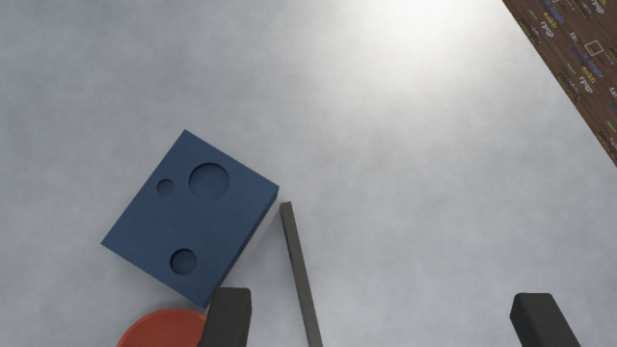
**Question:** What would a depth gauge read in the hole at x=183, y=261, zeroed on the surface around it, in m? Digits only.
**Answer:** 0.016

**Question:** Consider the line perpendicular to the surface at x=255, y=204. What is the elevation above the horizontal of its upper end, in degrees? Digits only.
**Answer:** 90

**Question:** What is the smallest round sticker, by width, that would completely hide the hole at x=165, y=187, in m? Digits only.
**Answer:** 0.015

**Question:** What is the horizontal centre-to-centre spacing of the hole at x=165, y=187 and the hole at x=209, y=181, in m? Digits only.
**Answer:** 0.037

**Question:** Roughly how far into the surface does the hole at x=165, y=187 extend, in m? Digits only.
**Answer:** 0.006

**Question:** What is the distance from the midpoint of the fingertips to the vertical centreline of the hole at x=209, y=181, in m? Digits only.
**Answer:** 0.136

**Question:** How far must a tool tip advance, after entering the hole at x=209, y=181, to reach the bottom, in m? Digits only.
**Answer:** 0.008

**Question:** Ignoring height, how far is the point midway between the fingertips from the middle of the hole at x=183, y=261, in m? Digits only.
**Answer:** 0.100

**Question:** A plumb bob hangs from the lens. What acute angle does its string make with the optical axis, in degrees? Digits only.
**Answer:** 18

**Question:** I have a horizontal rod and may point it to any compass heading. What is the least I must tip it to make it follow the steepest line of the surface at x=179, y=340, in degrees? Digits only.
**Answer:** 2

